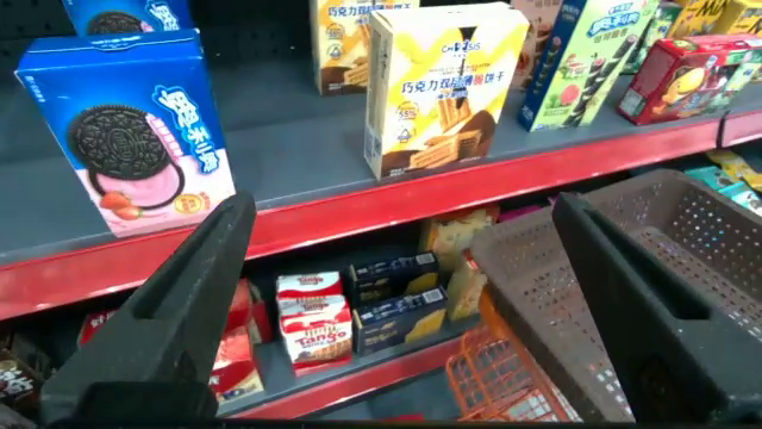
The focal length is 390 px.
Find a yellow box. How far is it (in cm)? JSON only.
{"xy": [445, 49], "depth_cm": 28.2}
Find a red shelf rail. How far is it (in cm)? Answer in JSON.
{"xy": [49, 281], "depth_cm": 27.9}
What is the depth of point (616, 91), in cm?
52.3
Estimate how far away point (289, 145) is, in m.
0.39
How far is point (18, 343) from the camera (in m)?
0.51
